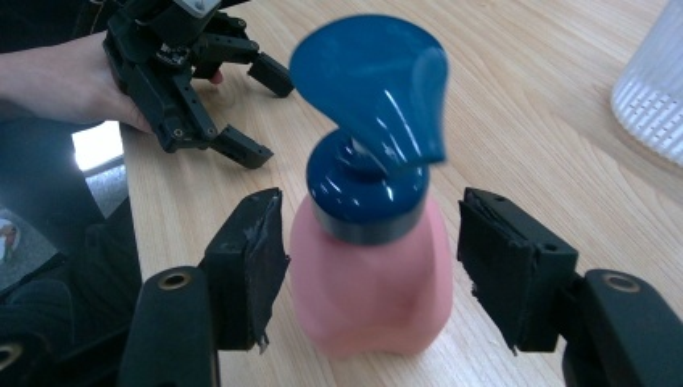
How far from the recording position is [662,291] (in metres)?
0.201

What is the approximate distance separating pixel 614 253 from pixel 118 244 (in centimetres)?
37.1

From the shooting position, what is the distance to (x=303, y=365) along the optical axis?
194 mm

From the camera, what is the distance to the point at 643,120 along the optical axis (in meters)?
0.253

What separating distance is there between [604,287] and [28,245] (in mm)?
1339

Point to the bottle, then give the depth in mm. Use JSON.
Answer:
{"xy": [363, 305], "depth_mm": 127}

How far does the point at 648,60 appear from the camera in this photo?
0.798ft

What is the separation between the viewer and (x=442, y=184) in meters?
0.255

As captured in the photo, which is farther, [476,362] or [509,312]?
[476,362]

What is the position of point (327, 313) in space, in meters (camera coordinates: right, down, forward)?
(-0.005, 0.045, 0.132)

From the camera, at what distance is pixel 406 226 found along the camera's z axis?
0.338 feet

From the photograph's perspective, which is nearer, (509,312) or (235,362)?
(509,312)

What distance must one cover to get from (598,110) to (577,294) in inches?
11.21

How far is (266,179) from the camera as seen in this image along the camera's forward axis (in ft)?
0.889

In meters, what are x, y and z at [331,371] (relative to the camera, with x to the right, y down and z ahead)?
(-0.005, 0.098, 0.191)

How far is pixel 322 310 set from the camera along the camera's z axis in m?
0.132

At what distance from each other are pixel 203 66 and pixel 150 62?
0.222ft

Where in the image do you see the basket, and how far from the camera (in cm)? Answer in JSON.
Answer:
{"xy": [653, 89], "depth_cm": 24.1}
